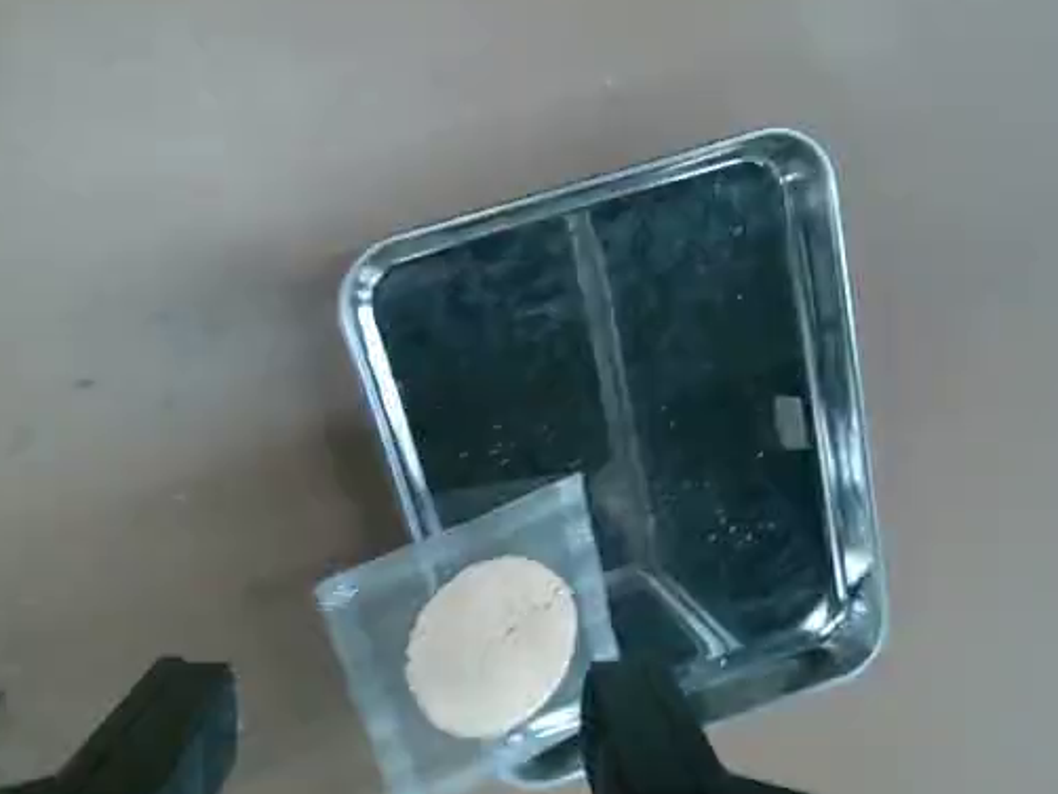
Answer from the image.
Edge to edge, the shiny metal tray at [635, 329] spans 0.204 m.
